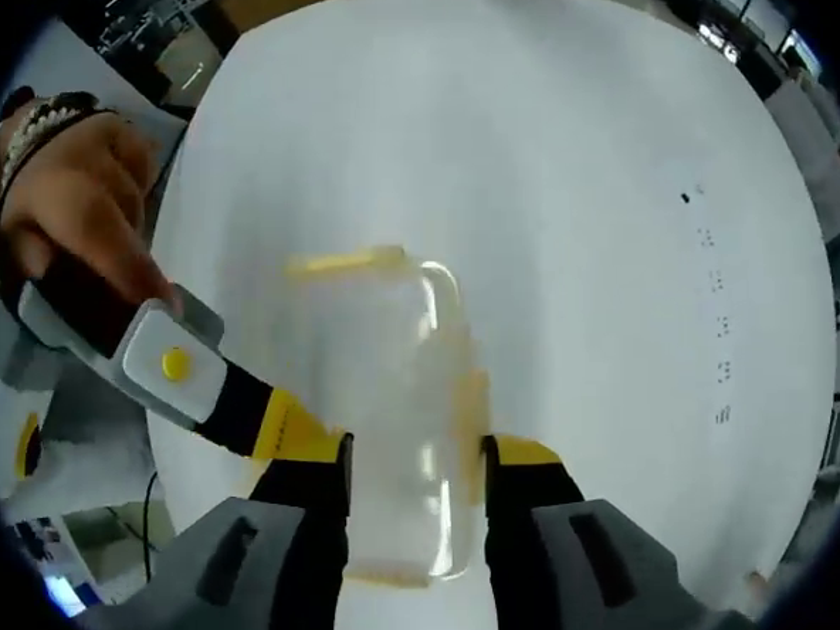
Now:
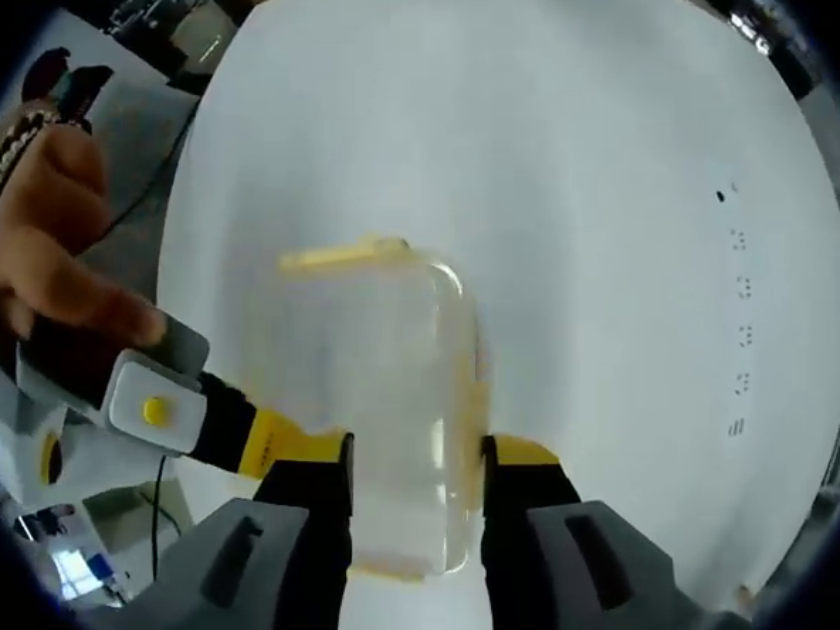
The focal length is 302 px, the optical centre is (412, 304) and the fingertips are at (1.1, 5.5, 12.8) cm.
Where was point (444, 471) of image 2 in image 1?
[445, 472]
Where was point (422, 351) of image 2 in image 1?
[421, 353]
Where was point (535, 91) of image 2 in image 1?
[512, 112]
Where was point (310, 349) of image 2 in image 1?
[310, 350]
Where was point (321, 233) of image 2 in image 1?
[312, 243]
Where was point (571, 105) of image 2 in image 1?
[544, 124]
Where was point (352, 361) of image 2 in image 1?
[352, 365]
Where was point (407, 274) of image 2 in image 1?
[405, 279]
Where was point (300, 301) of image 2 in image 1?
[300, 304]
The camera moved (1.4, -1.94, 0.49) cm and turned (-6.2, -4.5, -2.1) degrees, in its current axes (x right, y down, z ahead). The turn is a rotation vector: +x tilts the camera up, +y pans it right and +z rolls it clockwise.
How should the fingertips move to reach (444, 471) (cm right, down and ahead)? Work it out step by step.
Match in image 1: (445, 472)
Lens distortion: large, but it has little effect on this depth
Without the rotation = (445, 472) rotated by (6.2, 4.5, 2.1) degrees = (462, 434)
Disparity in y = 434 − 471 = -37 px
Pixels from centre = 434 − 304 = 130 px
Depth = (focal length × move down − pixels from centre × move ahead) / disparity = (302 × (-1.94) − 130 × 0.49) / (-37) = (-585.88 − 63.7) / (-37) = -649.58 / (-37) = 17.6 cm
Right of the camera ≈ 2.1 cm
Down from the camera ≈ 11.0 cm
Offset = (right, down, depth) − fingertips = (2.1, 11.0, 17.6) − (1.1, 5.5, 12.8) = (1.0, 5.5, 4.8) cm
Would the fingertips close on that exact spot? no
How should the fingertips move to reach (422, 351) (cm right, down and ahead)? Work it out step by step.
Match in image 1: (421, 353)
Lens distortion: small
Without the rotation = (421, 353) rotated by (6.2, 4.5, 2.1) degrees = (443, 321)
Disparity in y = 321 − 351 = -30 px
Pixels from centre = 321 − 304 = 17 px
Depth = (focal length × move down − pixels from centre × move ahead) / disparity = (302 × (-1.94) − 17 × 0.49) / (-30) = (-585.88 − 8.33) / (-30) = -594.21 / (-30) = 19.8 cm
Right of the camera = (x − centre x) × depth / focal length = (422 − 412) × 19.8 / 302 = 0.7 cm
Down from the camera = (y − centre y) × depth / focal length = (351 − 304) × 19.8 / 302 = 3.1 cm
Offset = (right, down, depth) − fingertips = (0.7, 3.1, 19.8) − (1.1, 5.5, 12.8) = (-0.4, -2.4, 7.0) cm
Would the fingertips close on that exact spot? no
